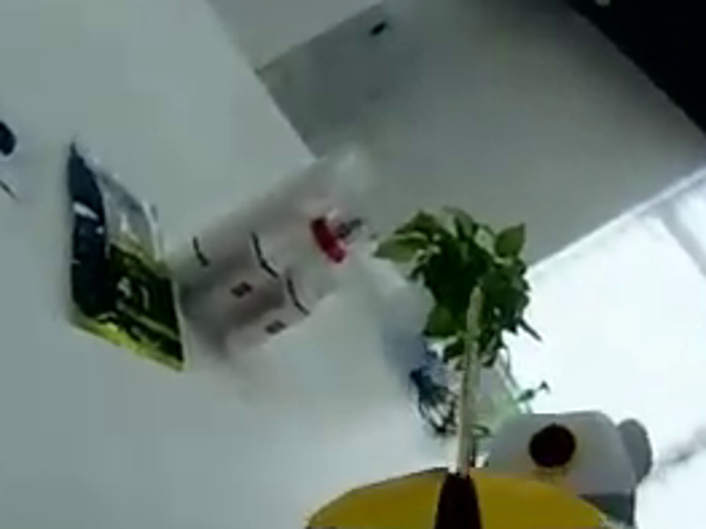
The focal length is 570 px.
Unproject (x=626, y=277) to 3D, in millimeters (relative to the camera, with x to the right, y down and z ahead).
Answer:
(1295, 82, 2484)

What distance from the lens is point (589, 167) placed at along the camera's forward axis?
8.947 ft

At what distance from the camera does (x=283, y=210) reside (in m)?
0.434

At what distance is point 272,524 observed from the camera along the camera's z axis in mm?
385

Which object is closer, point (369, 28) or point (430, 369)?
point (430, 369)

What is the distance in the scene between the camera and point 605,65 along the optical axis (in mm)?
2928

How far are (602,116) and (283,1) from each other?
184.5 centimetres

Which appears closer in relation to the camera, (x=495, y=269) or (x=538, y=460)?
(x=538, y=460)

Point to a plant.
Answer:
(465, 294)

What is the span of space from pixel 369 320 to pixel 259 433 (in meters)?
0.685

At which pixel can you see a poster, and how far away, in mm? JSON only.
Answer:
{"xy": [119, 259], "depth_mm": 378}

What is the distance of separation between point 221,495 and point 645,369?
2.425 metres

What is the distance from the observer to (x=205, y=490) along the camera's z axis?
339 mm

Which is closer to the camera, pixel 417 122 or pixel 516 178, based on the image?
pixel 516 178

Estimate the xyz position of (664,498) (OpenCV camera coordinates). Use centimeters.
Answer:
(131.6, 107.6, 208.6)

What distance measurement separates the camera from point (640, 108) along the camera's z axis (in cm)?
274.9

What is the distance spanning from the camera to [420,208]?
2962 millimetres

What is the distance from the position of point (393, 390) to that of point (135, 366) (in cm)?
68.9

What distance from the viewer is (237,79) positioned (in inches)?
41.24
